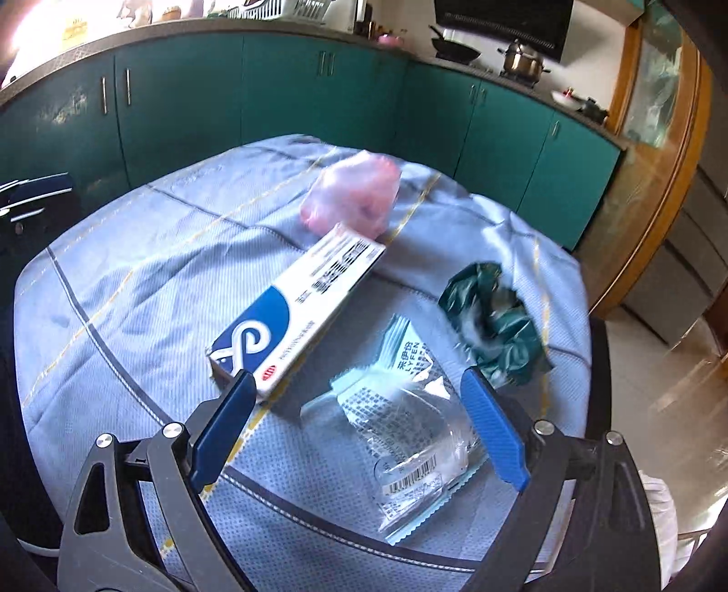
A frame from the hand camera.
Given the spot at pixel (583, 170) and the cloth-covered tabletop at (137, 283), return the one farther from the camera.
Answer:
the spot at pixel (583, 170)
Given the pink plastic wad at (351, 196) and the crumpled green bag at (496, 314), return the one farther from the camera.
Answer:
the pink plastic wad
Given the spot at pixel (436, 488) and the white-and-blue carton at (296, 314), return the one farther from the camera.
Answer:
the white-and-blue carton at (296, 314)
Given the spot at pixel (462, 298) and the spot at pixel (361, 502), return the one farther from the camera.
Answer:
the spot at pixel (462, 298)
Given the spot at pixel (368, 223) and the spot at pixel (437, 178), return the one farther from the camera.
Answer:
the spot at pixel (437, 178)
